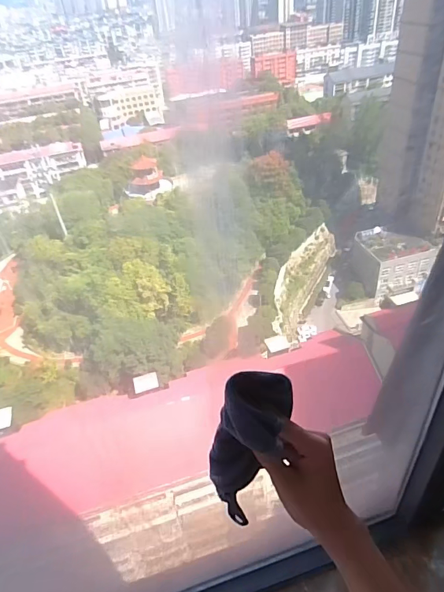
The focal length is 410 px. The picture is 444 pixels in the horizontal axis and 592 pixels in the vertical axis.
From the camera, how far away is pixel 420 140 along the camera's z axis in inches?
14.79

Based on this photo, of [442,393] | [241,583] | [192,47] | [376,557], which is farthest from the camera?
[241,583]

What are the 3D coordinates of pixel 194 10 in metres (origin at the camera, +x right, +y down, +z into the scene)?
(-0.014, -0.145, 0.208)

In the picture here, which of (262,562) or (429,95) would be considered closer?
(429,95)

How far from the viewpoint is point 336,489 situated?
1.249 ft

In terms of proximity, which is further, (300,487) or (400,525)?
(400,525)

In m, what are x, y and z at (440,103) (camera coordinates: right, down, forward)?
(0.188, -0.165, 0.353)

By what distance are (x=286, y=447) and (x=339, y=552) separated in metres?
0.102

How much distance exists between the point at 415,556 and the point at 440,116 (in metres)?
0.662

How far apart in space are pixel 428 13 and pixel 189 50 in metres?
0.235

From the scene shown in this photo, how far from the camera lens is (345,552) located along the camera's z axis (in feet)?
1.209

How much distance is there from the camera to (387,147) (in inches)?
15.56

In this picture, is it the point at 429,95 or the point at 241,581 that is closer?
the point at 429,95

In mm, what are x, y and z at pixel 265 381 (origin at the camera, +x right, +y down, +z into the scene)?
(37, 74, 356)

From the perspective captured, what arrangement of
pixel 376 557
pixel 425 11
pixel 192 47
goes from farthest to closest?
pixel 376 557 → pixel 425 11 → pixel 192 47

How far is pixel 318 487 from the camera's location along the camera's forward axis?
370mm

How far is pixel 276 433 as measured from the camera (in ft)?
1.094

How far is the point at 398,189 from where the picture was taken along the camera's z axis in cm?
40.5

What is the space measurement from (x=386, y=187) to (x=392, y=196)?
0.012 m

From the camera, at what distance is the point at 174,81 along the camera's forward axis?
0.743ft

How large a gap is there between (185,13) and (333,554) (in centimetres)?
42.5

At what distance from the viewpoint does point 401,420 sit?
68.9cm

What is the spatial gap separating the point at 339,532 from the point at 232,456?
11.6 centimetres
